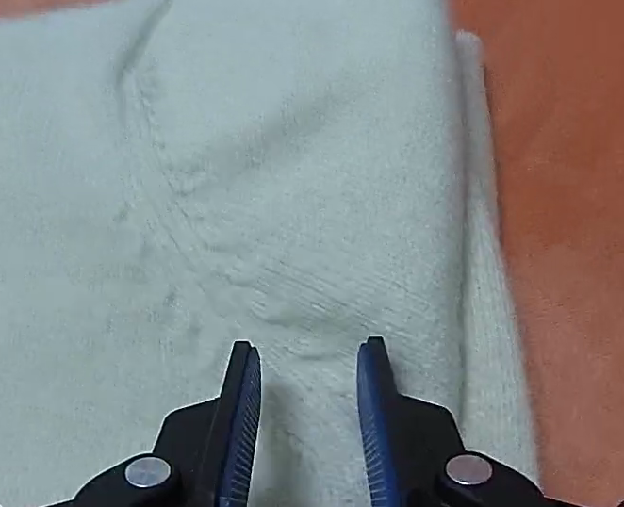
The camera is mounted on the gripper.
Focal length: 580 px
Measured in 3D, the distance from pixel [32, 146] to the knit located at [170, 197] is 7 centimetres.
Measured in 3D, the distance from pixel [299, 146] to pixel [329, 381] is 7 centimetres.
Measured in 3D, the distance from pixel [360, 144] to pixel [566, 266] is 8 centimetres.
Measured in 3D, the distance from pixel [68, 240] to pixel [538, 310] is 15 centimetres.
